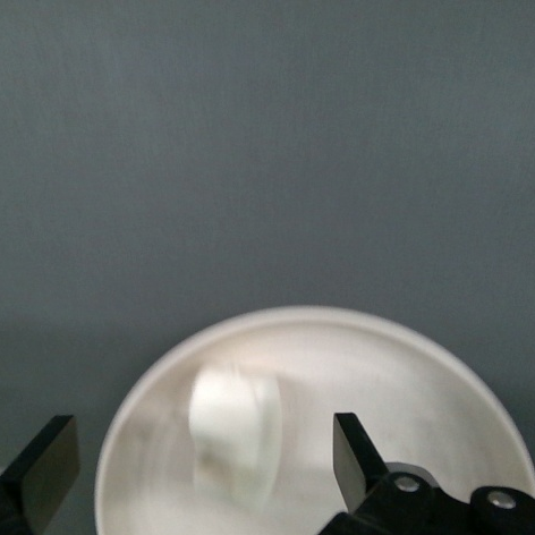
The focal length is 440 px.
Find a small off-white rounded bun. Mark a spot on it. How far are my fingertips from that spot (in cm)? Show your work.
Where the fingertips would meet: at (207, 443), depth ≈ 16.4 cm
Small off-white rounded bun: at (234, 427), depth ≈ 20.8 cm
Forward = object depth - fingertip depth = 20.8 - 16.4 = 4.4 cm
Right of the fingertips ≈ 1.0 cm
Down from the fingertips ≈ 0.9 cm
Total distance = √(forward² + right² + down²) = √(4.4² + 1.0² + 0.9²) = 4.6 cm
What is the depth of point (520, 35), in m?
0.19
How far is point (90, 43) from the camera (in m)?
0.21
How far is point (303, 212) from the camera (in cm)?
20.9
